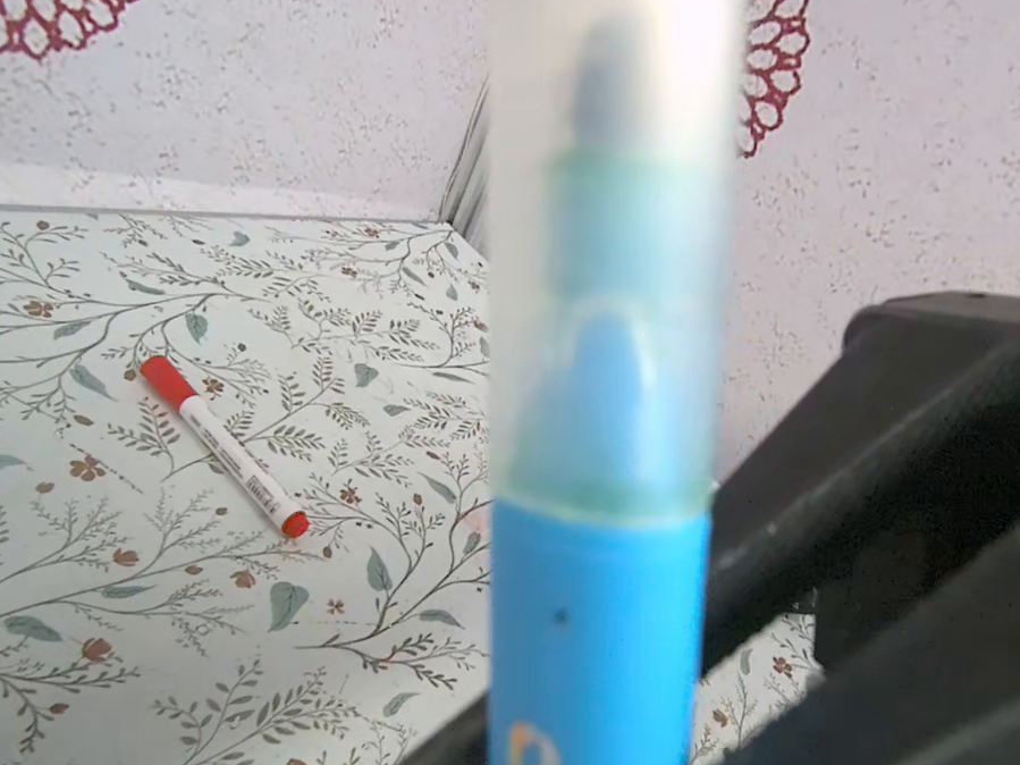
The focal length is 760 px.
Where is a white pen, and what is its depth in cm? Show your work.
Position in the image: (222, 447)
Opposite edges: (148, 359), (303, 534)
Apparent span = sqrt((303 - 148)^2 + (534 - 359)^2) = 234 px
Real span ≈ 14.7 cm
Depth = focal length * real span / apparent span = 760 * 14.7 / 234 = 47.7 cm
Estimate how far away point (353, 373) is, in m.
0.58
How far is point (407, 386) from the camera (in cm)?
60.6
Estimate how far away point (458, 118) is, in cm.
82.4
